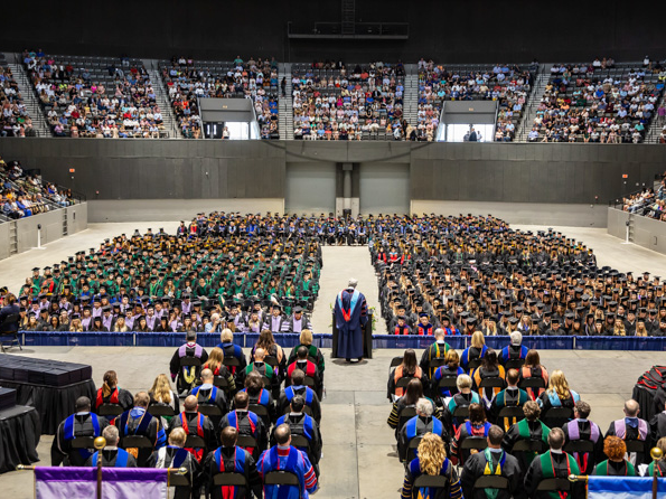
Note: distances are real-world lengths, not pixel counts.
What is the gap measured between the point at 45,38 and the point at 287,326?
1423 inches

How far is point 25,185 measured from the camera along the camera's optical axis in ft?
125

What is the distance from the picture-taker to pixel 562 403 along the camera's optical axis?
941 cm

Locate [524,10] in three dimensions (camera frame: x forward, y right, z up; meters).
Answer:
(49.33, 11.60, 14.48)

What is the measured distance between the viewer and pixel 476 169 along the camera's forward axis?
44.6 meters

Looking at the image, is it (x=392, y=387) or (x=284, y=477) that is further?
(x=392, y=387)

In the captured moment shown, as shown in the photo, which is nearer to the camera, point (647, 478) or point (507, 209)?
point (647, 478)

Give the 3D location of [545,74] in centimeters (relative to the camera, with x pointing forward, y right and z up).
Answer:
(4865, 1272, 1048)

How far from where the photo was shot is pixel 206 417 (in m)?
8.77

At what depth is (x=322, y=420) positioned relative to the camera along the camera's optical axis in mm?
11475

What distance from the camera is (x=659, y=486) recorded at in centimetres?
698

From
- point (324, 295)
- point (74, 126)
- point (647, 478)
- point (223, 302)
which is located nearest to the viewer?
point (647, 478)

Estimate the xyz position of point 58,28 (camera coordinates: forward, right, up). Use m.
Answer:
(47.30, -15.71, 12.67)

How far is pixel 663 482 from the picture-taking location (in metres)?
6.97

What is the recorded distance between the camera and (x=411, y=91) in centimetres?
4875

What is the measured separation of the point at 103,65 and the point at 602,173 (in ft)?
94.3

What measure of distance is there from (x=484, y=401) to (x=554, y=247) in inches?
741

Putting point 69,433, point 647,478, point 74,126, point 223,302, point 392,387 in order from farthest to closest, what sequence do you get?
point 74,126 > point 223,302 > point 392,387 > point 69,433 > point 647,478

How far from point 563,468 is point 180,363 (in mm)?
5630

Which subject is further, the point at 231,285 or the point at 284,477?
the point at 231,285

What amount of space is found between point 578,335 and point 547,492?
9225mm

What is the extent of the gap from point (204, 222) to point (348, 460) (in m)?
26.5

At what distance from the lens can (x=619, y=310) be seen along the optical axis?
18226 millimetres
